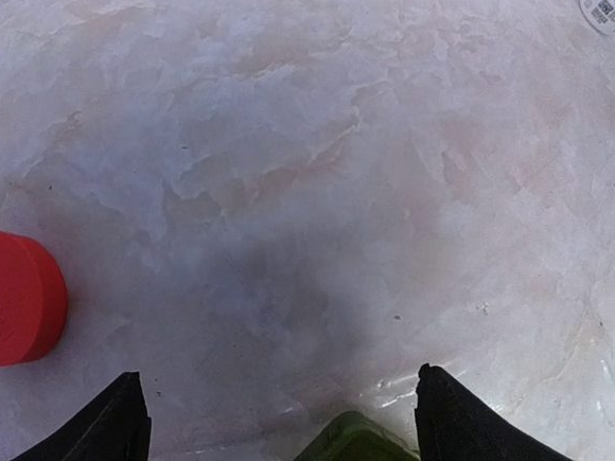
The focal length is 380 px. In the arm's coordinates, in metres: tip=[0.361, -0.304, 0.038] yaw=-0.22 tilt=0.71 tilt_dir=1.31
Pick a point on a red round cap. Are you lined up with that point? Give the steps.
Red round cap: pixel (7, 288)
Spot straight below the gripper: (278, 373)
Gap right in the image ≈ -0.097 m
Gap up in the image ≈ 0.026 m
Image right, in the arm's axes = (cos(yaw), sin(yaw)) = (cos(-0.22), sin(-0.22)) = (0.976, -0.218)
Image up, in the arm's axes = (-sin(yaw), cos(yaw)) = (0.218, 0.976)
Move = gap right × image right + gap up × image up = -0.097 × (0.976, -0.218) + 0.026 × (0.218, 0.976) = (-0.089, 0.047) m
Target = tip + move = (0.361, -0.304) + (-0.089, 0.047) = (0.272, -0.257) m
Length of the move = √((-0.089)² + 0.047²) = 0.101 m
Lined up (within 0.02 m)? 0.101 ≥ 0.02, so no
